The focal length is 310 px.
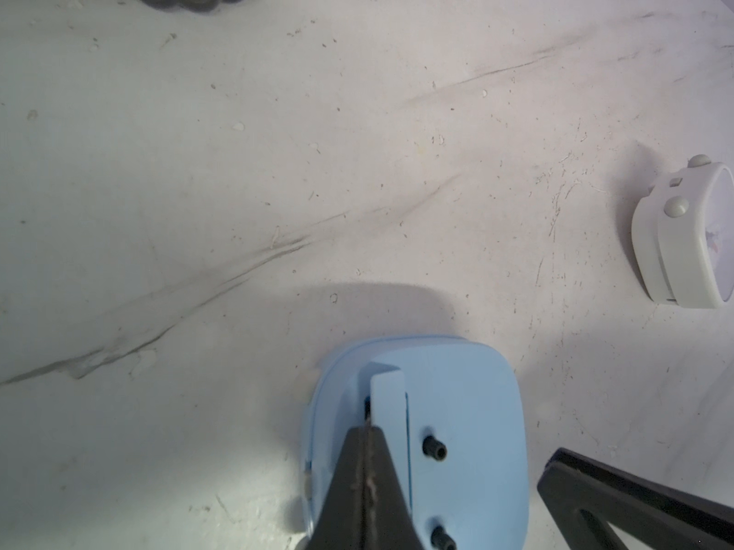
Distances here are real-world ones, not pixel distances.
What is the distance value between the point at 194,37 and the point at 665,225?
1.002ft

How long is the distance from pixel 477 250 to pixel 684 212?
0.512 feet

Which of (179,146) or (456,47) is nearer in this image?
(179,146)

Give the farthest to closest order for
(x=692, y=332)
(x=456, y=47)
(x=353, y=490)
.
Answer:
(x=692, y=332) → (x=456, y=47) → (x=353, y=490)

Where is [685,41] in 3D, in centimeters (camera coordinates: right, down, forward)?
(36.4, -25.0, 34.9)

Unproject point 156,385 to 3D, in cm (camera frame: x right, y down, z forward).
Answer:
(-7.8, 3.8, 11.5)

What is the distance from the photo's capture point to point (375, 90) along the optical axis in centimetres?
16.8

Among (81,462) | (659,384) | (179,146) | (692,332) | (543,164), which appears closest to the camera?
(81,462)

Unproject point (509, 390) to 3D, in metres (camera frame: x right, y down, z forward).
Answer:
(0.062, 0.047, 0.134)

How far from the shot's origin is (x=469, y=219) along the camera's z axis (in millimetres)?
184

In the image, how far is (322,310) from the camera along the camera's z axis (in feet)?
0.47

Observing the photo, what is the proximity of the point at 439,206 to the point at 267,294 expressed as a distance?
10.4cm

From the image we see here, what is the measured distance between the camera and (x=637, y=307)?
24.7 centimetres

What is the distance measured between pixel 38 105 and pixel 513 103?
0.817 feet

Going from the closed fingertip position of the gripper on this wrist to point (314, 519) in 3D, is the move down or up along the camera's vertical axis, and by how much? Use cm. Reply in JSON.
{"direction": "down", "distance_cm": 3.6}

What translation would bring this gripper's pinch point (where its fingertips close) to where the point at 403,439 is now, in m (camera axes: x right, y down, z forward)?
(0.012, 0.003, 0.011)

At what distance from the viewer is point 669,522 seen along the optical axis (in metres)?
0.11

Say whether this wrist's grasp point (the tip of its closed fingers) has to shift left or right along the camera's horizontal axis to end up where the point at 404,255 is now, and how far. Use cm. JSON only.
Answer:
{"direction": "right", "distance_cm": 2.0}

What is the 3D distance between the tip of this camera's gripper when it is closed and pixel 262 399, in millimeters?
55

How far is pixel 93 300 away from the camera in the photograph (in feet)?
0.36

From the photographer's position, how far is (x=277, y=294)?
13.6cm

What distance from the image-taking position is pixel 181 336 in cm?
12.0

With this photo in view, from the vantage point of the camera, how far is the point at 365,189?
0.16m

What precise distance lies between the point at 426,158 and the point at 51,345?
0.18 meters

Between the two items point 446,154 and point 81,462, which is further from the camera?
point 446,154

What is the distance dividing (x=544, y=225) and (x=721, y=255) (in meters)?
0.17

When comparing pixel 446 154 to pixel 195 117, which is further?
pixel 446 154
